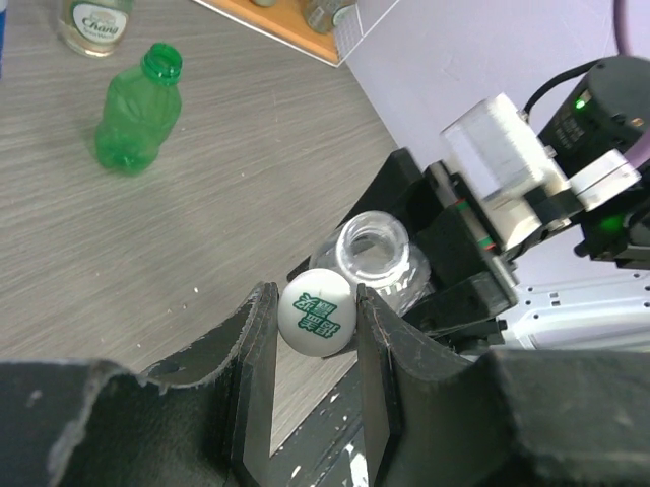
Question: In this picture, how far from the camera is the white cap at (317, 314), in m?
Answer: 0.130 meters.

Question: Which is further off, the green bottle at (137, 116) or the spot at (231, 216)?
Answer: The spot at (231, 216).

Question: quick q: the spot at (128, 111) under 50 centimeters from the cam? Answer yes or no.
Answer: Yes.

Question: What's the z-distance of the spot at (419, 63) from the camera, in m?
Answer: 0.732 meters.

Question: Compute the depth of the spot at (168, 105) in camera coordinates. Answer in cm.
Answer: 34.9 centimeters.

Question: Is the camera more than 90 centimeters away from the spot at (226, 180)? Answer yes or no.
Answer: No.

